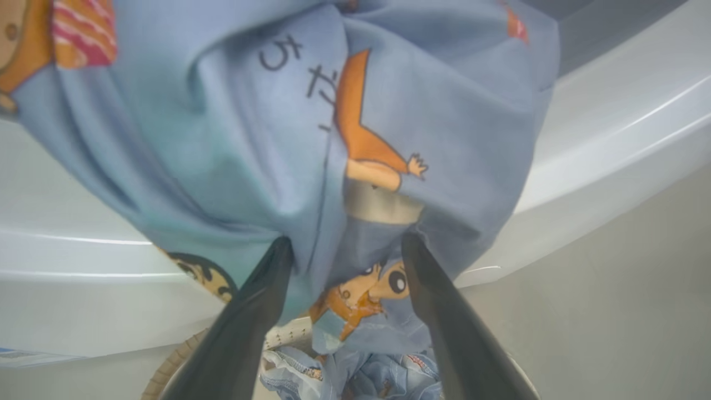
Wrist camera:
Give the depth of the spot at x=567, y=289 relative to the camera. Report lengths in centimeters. 45 centimeters
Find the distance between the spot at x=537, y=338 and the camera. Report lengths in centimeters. 39 centimeters
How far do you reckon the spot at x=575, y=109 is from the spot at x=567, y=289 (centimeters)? 45 centimeters
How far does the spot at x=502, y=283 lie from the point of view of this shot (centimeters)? 43 centimeters
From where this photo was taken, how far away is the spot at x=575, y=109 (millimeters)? 132 millimeters
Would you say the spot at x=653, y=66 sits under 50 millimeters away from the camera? No
